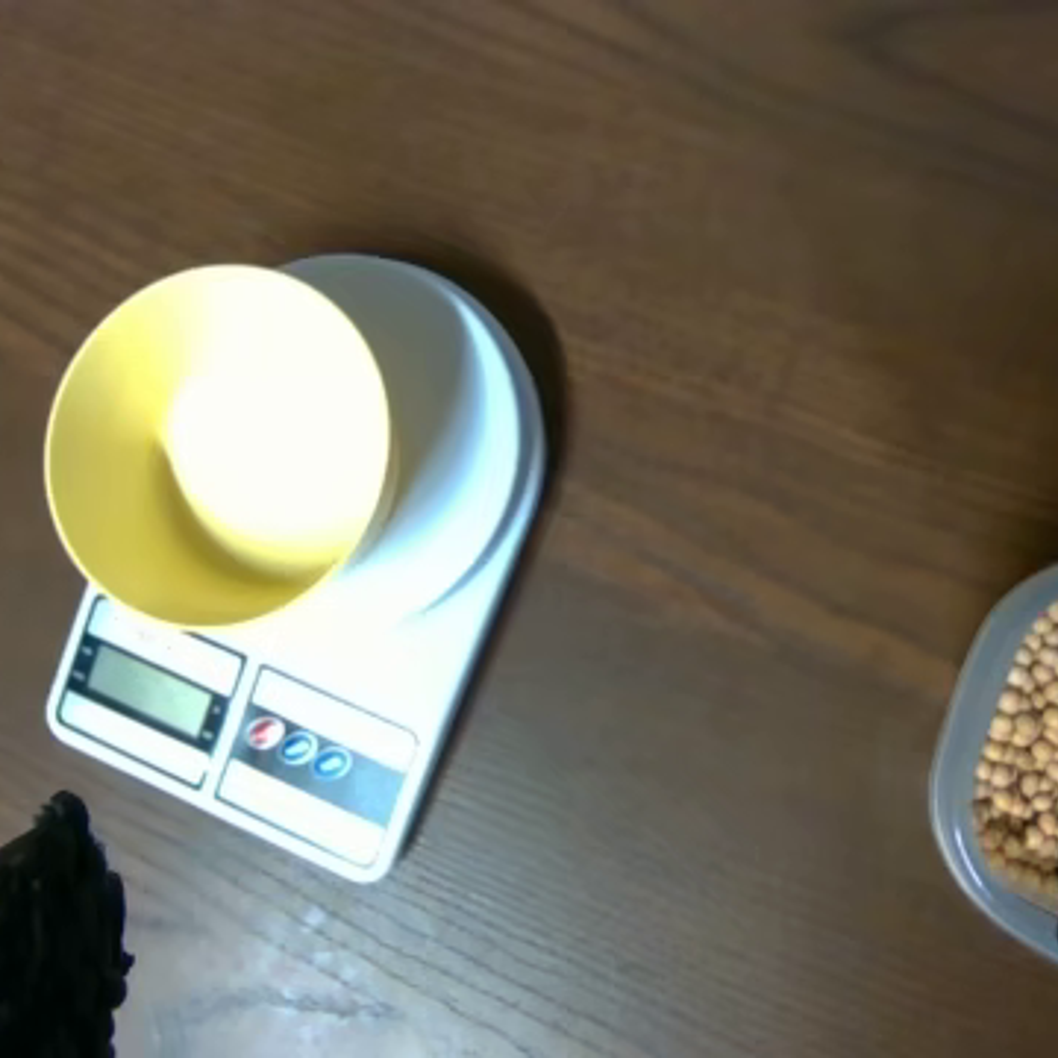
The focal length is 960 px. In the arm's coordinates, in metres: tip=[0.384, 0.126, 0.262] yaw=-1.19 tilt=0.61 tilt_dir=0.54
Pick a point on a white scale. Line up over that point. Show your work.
White scale: at (277, 718)
Going straight down, the gripper lands at: (641, 739)
Offset right in the picture ≈ -0.135 m
Offset up in the picture ≈ 0.008 m
Picture right, in the arm's axes = (cos(yaw), sin(yaw)) = (cos(-1.19), sin(-1.19)) = (0.372, -0.928)
Picture up, in the arm's axes = (-sin(yaw), cos(yaw)) = (0.928, 0.372)
Move = offset right * picture right + offset up * picture up = -0.135 * (0.372, -0.928) + 0.008 * (0.928, 0.372) = (-0.043, 0.128) m
Goal = tip + move = (0.384, 0.126) + (-0.043, 0.128) = (0.341, 0.254) m
Length of the move = sqrt((-0.043)^2 + 0.128^2) = 0.135 m
Lined up before moving (within 0.02 m)? 0.135 >= 0.02, so no
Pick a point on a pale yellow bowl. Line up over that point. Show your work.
Pale yellow bowl: at (218, 436)
Going straight down, the gripper lands at: (641, 739)
Offset right in the picture ≈ -0.151 m
Offset up in the picture ≈ 0.109 m
Picture right, in the arm's axes = (cos(yaw), sin(yaw)) = (cos(-1.19), sin(-1.19)) = (0.372, -0.928)
Picture up, in the arm's axes = (-sin(yaw), cos(yaw)) = (0.928, 0.372)
Move = offset right * picture right + offset up * picture up = -0.151 * (0.372, -0.928) + 0.109 * (0.928, 0.372) = (0.045, 0.181) m
Goal = tip + move = (0.384, 0.126) + (0.045, 0.181) = (0.429, 0.307) m
Length of the move = sqrt(0.045^2 + 0.181^2) = 0.187 m
Lined up before moving (within 0.02 m)? 0.187 >= 0.02, so no
